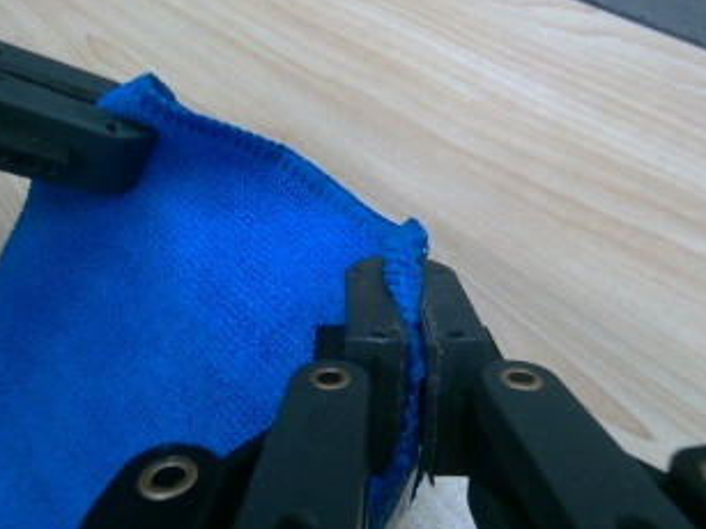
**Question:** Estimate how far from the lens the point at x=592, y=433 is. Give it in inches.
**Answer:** 2.3 in.

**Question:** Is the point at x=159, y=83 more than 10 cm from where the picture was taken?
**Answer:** Yep.

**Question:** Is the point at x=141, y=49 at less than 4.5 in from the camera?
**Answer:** Nope.

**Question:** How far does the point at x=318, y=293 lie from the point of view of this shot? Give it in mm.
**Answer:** 103 mm.

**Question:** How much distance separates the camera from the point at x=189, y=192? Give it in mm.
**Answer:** 136 mm.

